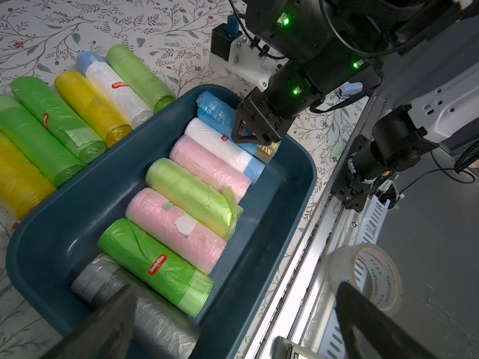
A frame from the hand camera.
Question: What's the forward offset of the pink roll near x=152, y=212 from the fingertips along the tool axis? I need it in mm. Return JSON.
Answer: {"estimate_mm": 145}

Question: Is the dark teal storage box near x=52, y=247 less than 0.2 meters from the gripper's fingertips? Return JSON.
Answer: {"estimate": false}

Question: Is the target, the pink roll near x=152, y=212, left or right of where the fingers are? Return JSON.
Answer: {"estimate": "left"}

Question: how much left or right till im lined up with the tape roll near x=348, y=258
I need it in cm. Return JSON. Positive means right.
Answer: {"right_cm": 17.7}

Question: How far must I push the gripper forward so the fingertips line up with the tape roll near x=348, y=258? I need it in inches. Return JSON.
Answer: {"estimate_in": 6.5}

